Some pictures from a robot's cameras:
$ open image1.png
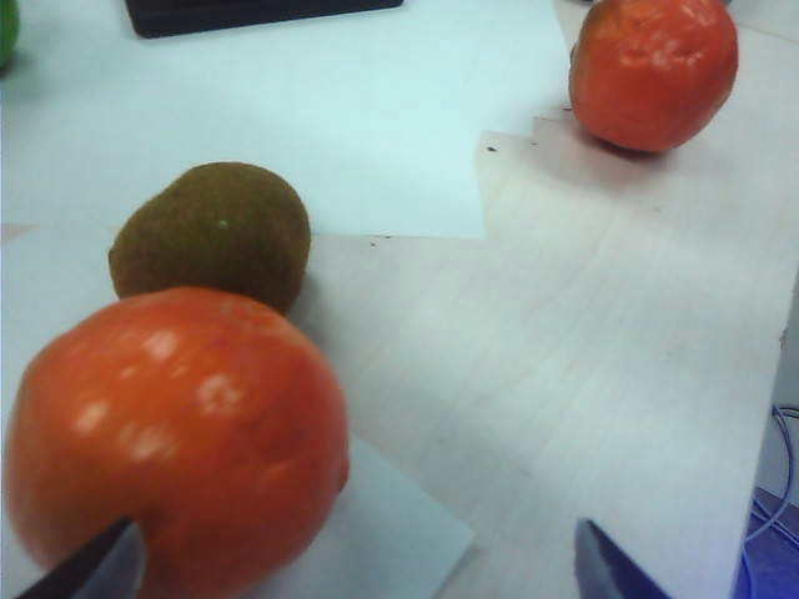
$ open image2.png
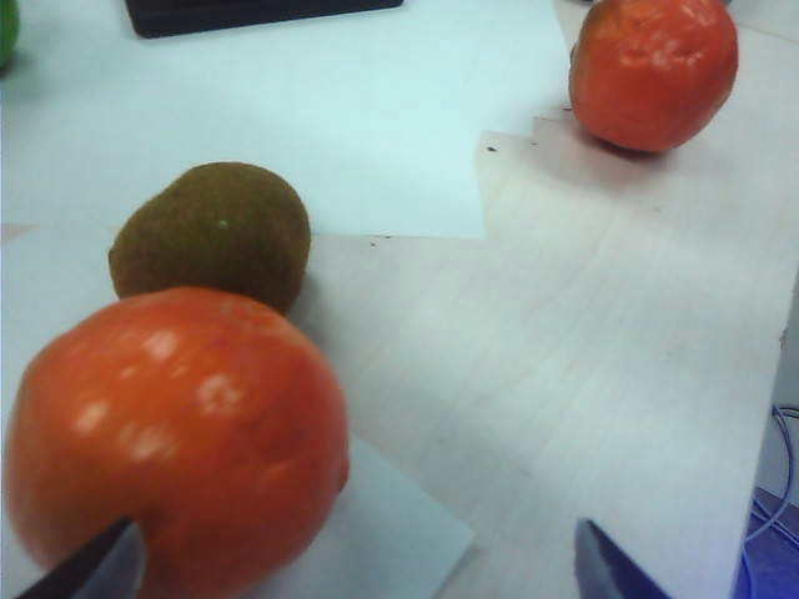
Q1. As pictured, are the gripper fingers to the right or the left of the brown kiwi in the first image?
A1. right

